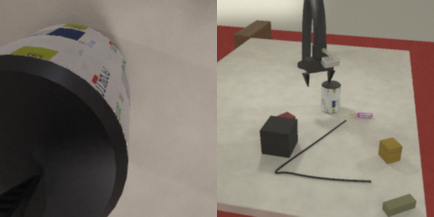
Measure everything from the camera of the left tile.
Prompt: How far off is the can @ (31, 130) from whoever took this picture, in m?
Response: 0.111 m

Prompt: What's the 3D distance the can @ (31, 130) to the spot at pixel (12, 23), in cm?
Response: 12.0 cm

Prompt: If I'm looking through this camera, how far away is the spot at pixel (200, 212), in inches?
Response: 9.7 in

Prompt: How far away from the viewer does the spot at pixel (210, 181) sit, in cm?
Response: 23.7 cm

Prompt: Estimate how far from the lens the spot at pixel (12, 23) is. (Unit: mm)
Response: 210 mm

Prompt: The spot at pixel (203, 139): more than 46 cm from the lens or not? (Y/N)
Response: N

